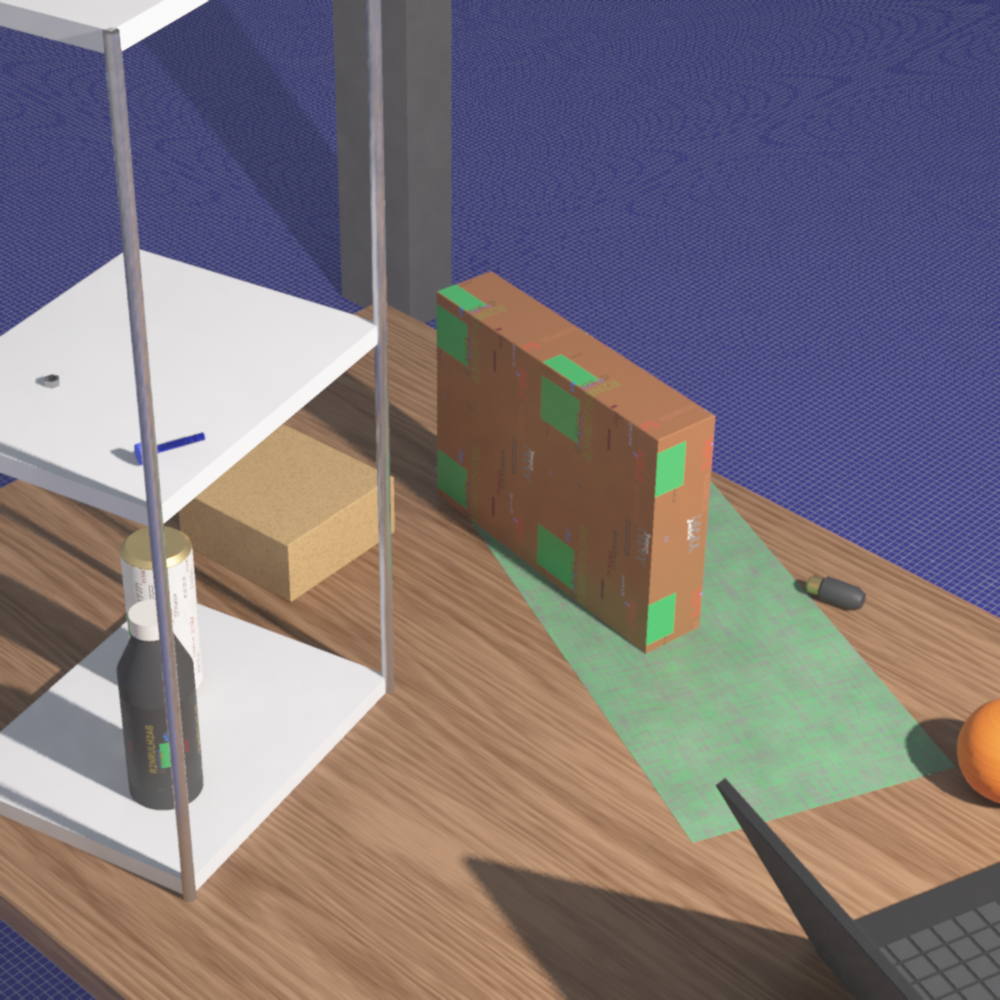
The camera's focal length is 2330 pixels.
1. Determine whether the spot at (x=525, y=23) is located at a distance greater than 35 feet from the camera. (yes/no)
no
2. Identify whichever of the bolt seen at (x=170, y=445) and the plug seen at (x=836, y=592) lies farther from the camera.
the plug
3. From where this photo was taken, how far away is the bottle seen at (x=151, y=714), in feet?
5.4 feet
